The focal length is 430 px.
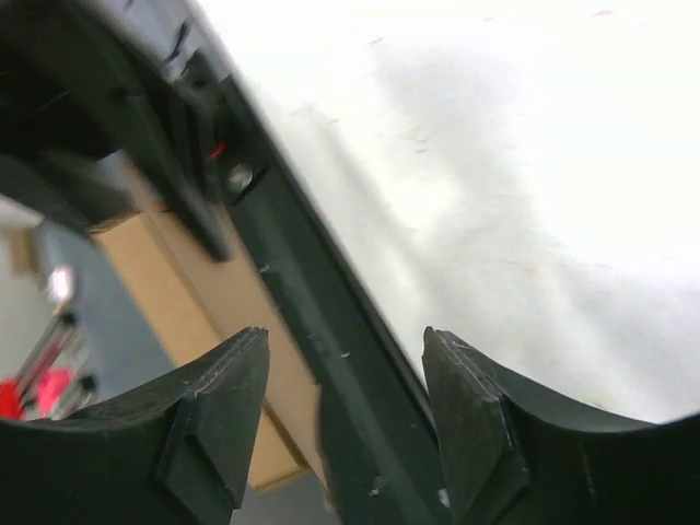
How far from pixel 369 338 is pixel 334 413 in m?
0.09

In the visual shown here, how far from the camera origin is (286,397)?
0.20 meters

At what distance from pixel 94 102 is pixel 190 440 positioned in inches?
5.01

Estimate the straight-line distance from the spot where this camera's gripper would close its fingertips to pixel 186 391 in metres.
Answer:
0.07

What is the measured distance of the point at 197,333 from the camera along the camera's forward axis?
171mm

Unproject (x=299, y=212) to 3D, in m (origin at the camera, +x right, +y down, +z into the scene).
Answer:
(-0.049, -0.049, 0.435)

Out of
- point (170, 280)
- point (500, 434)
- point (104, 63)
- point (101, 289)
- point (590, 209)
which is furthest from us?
point (101, 289)

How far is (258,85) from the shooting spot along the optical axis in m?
0.47

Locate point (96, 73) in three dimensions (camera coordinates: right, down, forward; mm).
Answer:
(-84, -62, 142)

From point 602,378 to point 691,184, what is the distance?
13.3 centimetres

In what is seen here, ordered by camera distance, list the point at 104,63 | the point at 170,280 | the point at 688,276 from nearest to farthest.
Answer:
1. the point at 104,63
2. the point at 170,280
3. the point at 688,276

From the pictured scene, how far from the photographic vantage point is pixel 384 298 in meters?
0.38

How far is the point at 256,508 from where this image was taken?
47.7cm

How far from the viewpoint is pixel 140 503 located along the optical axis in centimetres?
6.0

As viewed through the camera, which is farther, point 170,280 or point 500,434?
point 170,280

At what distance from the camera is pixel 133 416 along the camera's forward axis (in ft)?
0.22

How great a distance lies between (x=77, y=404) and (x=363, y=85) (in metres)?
0.74

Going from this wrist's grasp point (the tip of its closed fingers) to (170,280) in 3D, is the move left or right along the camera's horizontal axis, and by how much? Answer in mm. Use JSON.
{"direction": "left", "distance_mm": 67}

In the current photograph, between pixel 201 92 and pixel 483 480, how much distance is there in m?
0.50

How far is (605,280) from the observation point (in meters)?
0.28

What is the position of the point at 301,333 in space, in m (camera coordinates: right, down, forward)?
(-0.047, 0.072, 0.434)

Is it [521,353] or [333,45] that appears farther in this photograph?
[333,45]

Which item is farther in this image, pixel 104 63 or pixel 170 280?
pixel 170 280

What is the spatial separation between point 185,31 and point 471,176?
0.43 meters

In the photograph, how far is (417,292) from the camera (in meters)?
0.36

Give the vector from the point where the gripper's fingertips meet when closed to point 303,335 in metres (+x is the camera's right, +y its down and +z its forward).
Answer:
(-0.041, 0.056, 0.283)

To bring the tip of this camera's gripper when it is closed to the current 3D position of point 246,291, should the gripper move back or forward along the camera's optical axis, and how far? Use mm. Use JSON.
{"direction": "forward", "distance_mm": 66}
